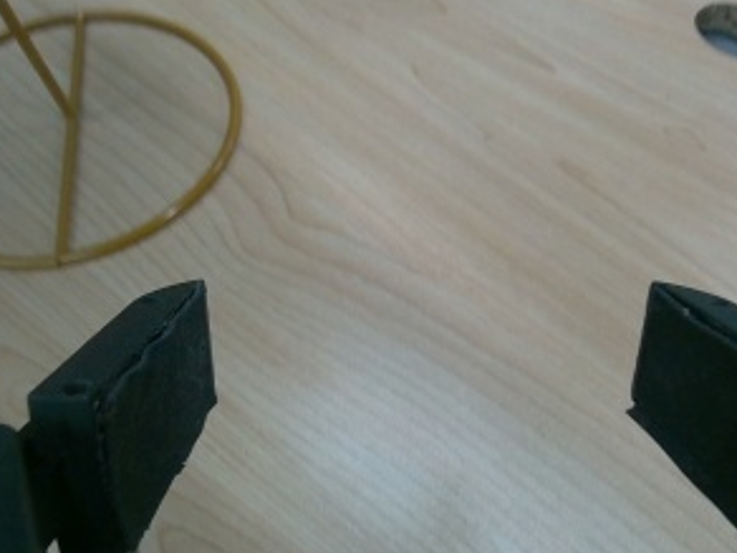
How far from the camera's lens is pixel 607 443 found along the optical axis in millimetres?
194

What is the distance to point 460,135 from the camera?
26.3 cm

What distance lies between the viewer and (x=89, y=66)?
0.914 feet

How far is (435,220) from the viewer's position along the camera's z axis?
23.8 cm

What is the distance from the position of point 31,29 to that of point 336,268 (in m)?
0.218

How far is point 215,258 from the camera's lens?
8.95 inches

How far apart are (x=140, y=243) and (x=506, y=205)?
15.8 cm

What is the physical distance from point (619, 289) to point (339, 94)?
0.160 metres

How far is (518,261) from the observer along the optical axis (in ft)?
0.753

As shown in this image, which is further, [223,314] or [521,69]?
[521,69]

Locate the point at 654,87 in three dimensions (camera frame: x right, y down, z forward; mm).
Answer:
(150, -99, 284)

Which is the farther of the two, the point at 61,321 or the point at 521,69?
the point at 521,69

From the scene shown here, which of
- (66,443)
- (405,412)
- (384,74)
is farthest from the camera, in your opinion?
(384,74)

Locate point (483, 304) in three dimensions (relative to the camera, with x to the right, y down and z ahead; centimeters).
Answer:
(4.6, 1.1, 22.0)

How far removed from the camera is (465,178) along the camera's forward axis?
25.0 centimetres

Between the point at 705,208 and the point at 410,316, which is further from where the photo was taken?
the point at 705,208

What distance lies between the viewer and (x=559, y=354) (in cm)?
21.0

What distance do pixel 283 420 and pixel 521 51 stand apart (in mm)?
228

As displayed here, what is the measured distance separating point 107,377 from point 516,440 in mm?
159

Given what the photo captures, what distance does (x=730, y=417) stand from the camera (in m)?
0.075

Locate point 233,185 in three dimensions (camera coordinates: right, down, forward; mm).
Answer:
(-60, -41, 245)

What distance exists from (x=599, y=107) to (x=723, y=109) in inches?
2.59

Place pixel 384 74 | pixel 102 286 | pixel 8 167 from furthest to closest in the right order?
pixel 384 74 > pixel 8 167 > pixel 102 286
